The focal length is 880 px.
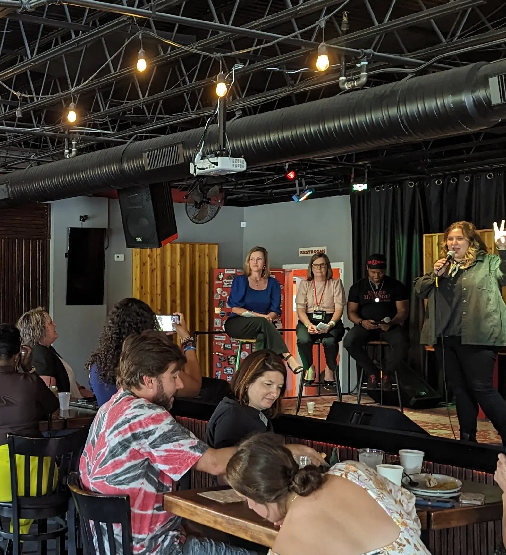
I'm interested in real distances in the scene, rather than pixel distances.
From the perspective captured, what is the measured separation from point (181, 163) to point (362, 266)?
4896 mm

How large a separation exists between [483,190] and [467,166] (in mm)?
461

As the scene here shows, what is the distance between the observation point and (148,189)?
9.30m

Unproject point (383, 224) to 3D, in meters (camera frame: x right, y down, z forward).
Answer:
(1.77, -0.71, 11.83)

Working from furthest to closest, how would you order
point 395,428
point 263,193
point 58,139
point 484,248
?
1. point 263,193
2. point 58,139
3. point 484,248
4. point 395,428

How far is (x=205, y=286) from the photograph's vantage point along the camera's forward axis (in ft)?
44.9

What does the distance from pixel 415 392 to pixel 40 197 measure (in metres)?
4.91

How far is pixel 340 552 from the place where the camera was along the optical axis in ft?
7.16

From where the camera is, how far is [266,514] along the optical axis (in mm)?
2488

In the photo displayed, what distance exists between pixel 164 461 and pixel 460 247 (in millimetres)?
3327

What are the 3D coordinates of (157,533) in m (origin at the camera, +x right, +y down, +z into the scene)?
(-0.32, 0.86, 2.93)

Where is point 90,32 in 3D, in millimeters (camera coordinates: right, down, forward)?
(-1166, -1762, 6374)

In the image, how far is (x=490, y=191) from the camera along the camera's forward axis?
10.5m

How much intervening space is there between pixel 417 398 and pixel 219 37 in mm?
5732

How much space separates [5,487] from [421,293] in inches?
128

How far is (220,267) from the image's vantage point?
1414cm

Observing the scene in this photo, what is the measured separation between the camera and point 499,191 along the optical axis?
10359 mm

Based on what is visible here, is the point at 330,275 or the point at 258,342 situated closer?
the point at 258,342

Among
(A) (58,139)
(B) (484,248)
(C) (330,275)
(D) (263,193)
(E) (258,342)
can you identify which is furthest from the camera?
(D) (263,193)

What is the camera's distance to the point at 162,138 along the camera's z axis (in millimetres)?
8226

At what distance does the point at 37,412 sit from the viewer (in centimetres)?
458

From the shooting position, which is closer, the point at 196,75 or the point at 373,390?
the point at 196,75

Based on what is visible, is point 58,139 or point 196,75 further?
point 58,139
